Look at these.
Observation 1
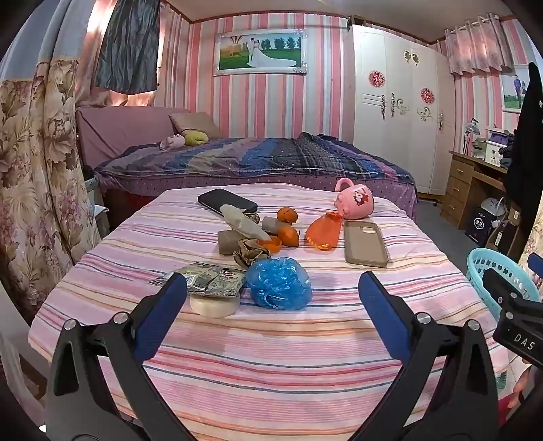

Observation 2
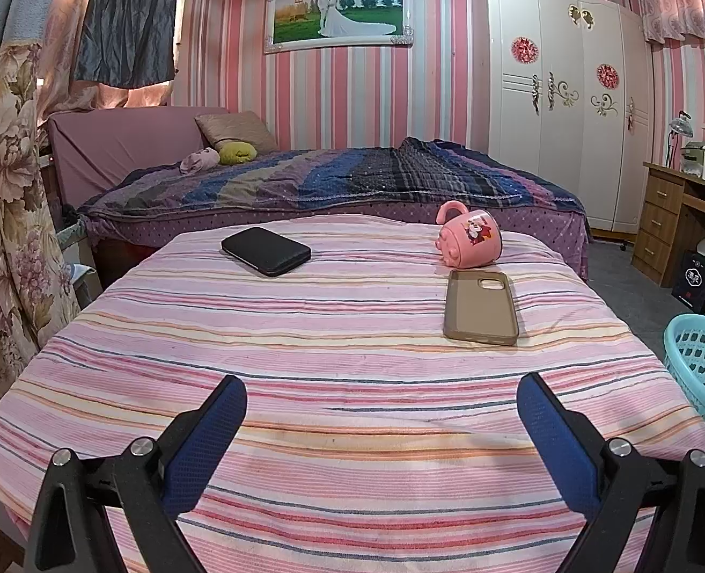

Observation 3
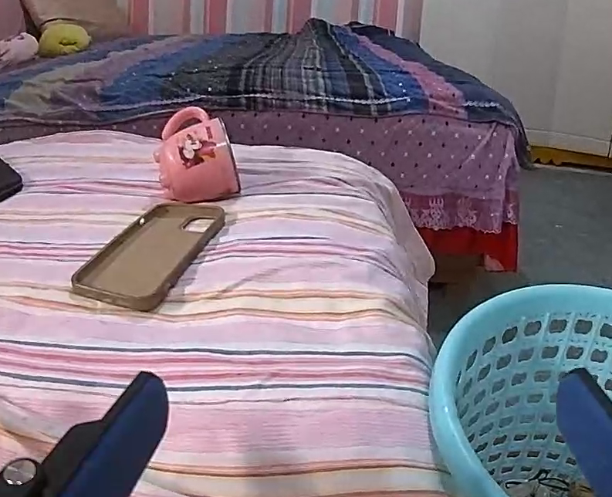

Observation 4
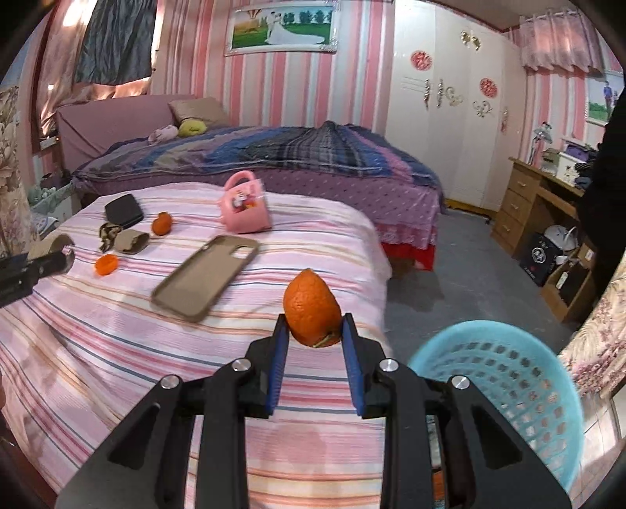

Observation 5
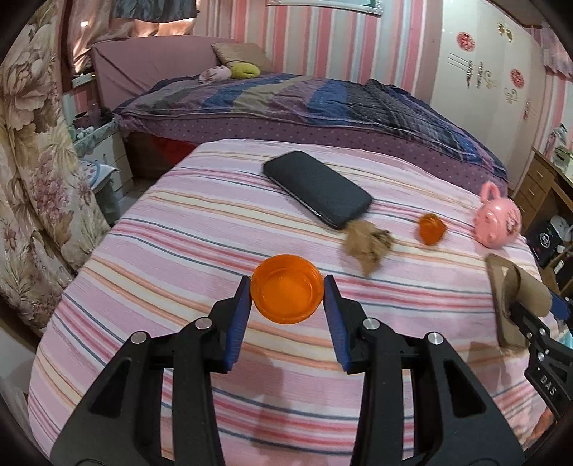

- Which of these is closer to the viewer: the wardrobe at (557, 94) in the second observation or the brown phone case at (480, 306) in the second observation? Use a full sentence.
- From the camera's viewpoint, the closer of the wardrobe at (557, 94) in the second observation and the brown phone case at (480, 306) in the second observation is the brown phone case.
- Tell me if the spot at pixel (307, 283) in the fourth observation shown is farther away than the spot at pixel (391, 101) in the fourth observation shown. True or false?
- false
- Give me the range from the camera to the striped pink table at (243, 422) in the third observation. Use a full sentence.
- The depth of the striped pink table at (243, 422) in the third observation is 225 millimeters.
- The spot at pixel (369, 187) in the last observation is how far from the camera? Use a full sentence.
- The spot at pixel (369, 187) in the last observation lies at roughly 307 millimeters from the camera.
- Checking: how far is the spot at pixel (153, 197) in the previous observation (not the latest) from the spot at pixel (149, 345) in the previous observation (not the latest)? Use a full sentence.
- The distance of the spot at pixel (153, 197) in the previous observation (not the latest) from the spot at pixel (149, 345) in the previous observation (not the latest) is about 394 millimeters.
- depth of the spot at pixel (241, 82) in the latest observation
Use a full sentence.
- The spot at pixel (241, 82) in the latest observation lies at roughly 1133 millimeters from the camera.
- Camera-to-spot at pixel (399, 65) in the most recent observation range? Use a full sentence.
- The camera's distance to the spot at pixel (399, 65) in the most recent observation comes out to 1789 millimeters.
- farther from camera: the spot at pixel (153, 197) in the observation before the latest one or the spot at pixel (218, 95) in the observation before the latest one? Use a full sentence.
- Of the spot at pixel (153, 197) in the observation before the latest one and the spot at pixel (218, 95) in the observation before the latest one, the camera is farther from the spot at pixel (218, 95) in the observation before the latest one.
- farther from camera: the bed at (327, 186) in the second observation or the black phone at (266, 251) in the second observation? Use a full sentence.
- Depth comparison of the bed at (327, 186) in the second observation and the black phone at (266, 251) in the second observation: the farther is the bed.
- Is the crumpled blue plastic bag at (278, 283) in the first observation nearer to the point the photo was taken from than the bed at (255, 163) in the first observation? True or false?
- true
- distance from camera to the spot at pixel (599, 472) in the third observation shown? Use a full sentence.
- The z-distance from the camera to the spot at pixel (599, 472) in the third observation shown is 77 millimeters.
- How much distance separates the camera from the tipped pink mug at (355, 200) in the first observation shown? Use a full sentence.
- In camera coordinates, the tipped pink mug at (355, 200) in the first observation shown has a depth of 432 millimeters.
